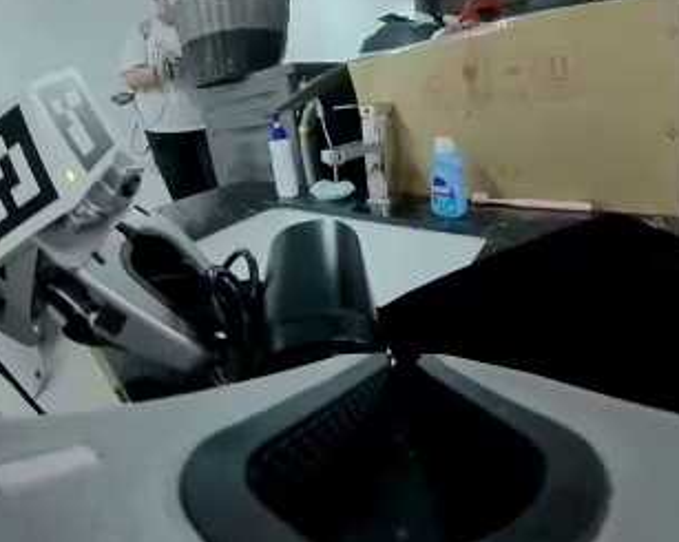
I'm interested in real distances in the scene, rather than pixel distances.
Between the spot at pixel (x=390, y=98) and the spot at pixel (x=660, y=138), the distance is forty-one centimetres.
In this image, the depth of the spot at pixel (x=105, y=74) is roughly one hundred sixty-nine centimetres.
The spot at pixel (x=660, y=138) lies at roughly twenty-seven centimetres from the camera.
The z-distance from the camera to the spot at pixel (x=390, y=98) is forty-nine centimetres.
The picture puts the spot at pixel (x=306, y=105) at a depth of eighty-four centimetres.
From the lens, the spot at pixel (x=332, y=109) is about eighty-four centimetres away.
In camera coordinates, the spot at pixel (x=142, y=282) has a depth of nineteen centimetres.
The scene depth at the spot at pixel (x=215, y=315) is twenty-one centimetres.
